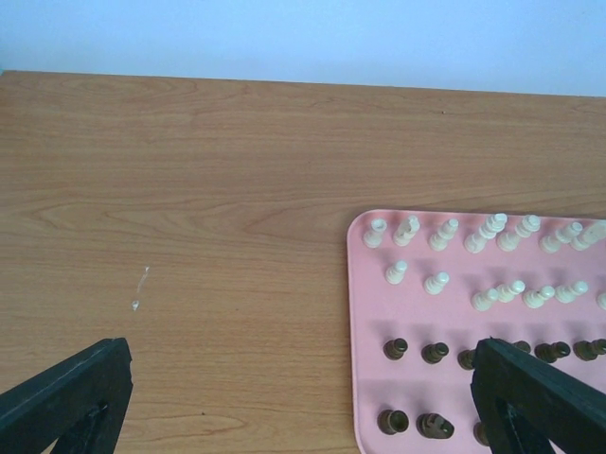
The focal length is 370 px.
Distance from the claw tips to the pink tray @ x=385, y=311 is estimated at 23.7 centimeters.
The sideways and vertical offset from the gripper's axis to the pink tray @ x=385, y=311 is 7.2 centimeters to the right and 12.6 centimeters down.
